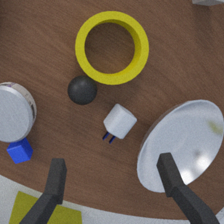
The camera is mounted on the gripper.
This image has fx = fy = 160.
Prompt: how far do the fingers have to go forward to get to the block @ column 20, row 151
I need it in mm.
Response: 79 millimetres

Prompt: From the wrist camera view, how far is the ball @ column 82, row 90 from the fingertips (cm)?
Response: 10.3 centimetres

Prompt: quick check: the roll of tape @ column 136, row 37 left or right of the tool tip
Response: right

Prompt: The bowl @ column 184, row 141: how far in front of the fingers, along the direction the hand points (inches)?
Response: 5.3 inches

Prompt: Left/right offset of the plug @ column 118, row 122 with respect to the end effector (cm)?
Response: right by 1.9 centimetres

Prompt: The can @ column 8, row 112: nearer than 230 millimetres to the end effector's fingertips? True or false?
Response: true

